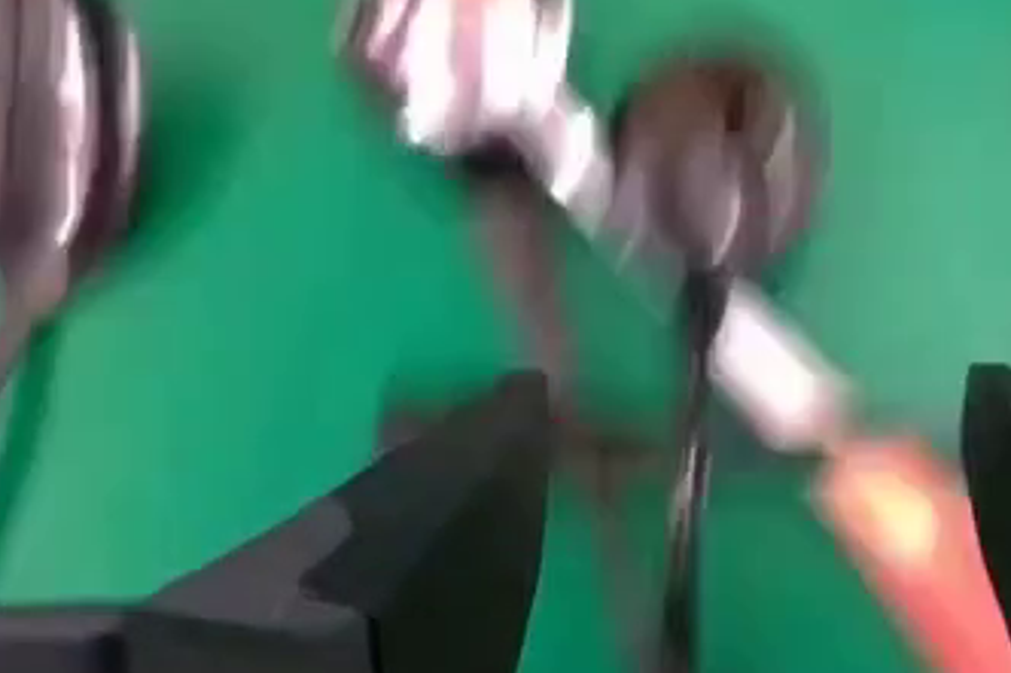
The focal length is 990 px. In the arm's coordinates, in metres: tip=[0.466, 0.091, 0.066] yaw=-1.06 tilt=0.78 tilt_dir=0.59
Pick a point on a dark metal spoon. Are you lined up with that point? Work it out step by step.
Dark metal spoon: pixel (35, 123)
Where the gripper would land if lowered vertically: (742, 506)
Offset right in the picture ≈ -0.122 m
Offset up in the picture ≈ 0.064 m
Picture right, in the arm's axes = (cos(yaw), sin(yaw)) = (cos(-1.06), sin(-1.06)) = (0.489, -0.872)
Picture up, in the arm's axes = (-sin(yaw), cos(yaw)) = (0.872, 0.489)
Move = offset right * picture right + offset up * picture up = -0.122 * (0.489, -0.872) + 0.064 * (0.872, 0.489) = (-0.004, 0.138) m
Target = tip + move = (0.466, 0.091) + (-0.004, 0.138) = (0.462, 0.229) m
Length of the move = sqrt((-0.004)^2 + 0.138^2) = 0.138 m
Lined up (within 0.02 m)? 0.138 >= 0.02, so no
